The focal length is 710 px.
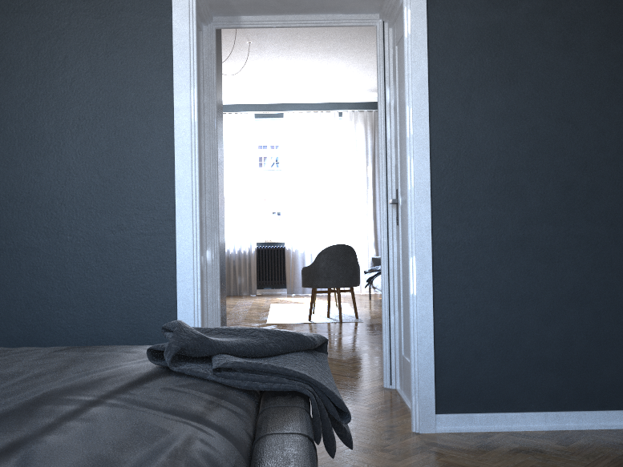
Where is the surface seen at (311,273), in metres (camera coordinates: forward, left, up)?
(7.42, 0.00, -0.42)

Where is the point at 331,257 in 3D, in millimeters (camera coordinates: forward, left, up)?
(7329, -205, -247)

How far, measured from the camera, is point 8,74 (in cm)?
325

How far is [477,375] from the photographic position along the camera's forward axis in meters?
3.32

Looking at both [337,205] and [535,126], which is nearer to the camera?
[535,126]

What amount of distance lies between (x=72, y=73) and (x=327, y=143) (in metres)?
7.65

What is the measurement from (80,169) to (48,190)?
6.9 inches

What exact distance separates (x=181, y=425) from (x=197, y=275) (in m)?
2.06

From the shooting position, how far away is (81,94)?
10.7 feet

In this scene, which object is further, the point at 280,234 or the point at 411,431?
the point at 280,234

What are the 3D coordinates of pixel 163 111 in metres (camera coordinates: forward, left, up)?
(3.28, 0.68, 0.57)

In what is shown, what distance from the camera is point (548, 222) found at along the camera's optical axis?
3.34m

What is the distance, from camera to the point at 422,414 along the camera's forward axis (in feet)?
10.8

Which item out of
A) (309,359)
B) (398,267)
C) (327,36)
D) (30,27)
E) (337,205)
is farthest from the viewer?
(337,205)

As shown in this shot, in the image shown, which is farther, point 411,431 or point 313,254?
point 313,254

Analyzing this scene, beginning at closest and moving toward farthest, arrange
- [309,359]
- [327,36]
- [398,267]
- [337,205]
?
[309,359]
[398,267]
[327,36]
[337,205]

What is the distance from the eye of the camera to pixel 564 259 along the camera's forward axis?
11.0 ft

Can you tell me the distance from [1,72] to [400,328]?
8.13 ft

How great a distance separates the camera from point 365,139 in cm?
1082

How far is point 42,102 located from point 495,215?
2.17 m

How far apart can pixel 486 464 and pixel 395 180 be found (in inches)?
71.1

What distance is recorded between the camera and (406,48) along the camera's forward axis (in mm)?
3312

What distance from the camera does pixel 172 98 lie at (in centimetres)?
328
